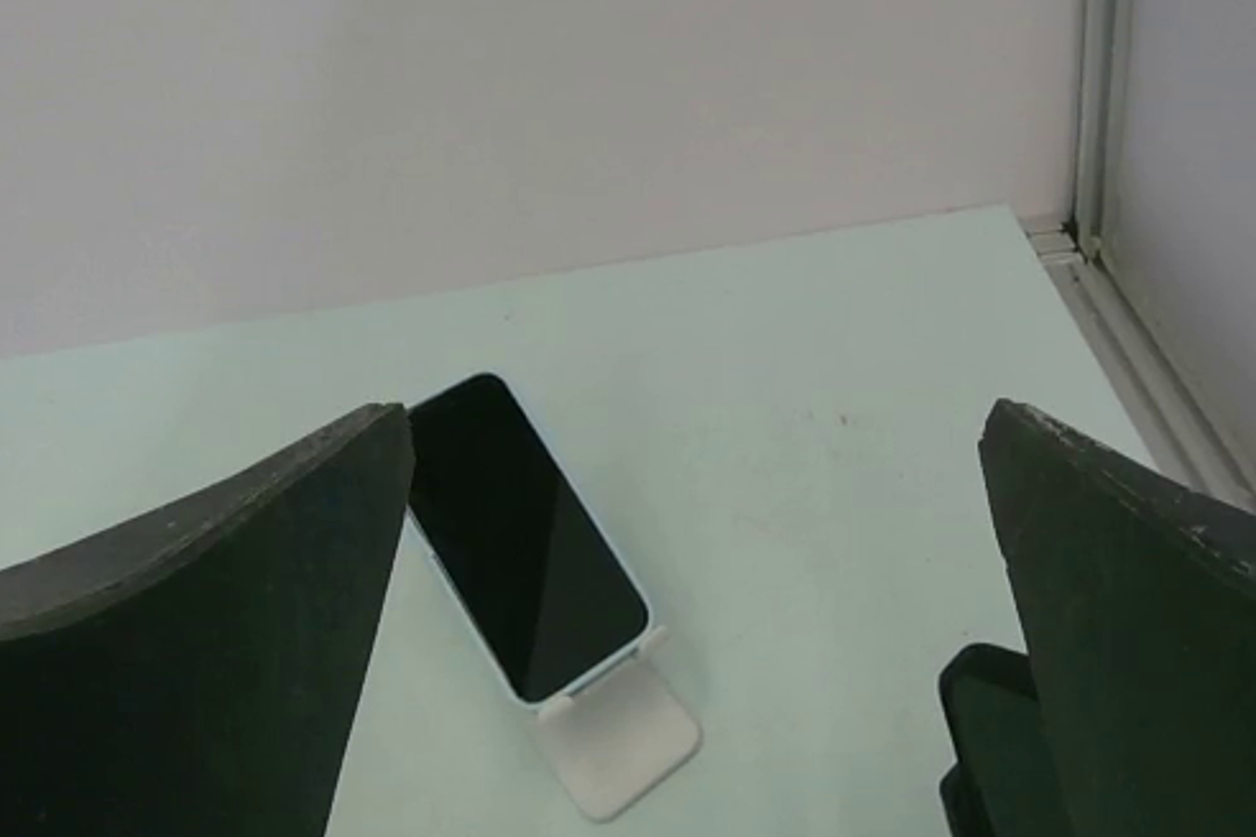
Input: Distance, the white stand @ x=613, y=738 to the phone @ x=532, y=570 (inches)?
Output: roughly 4.2 in
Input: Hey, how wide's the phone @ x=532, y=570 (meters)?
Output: roughly 0.067 m
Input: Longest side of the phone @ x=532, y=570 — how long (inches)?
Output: roughly 5.7 in
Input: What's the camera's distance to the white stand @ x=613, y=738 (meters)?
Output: roughly 0.484 m
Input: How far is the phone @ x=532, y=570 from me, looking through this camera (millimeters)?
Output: roughly 445 mm
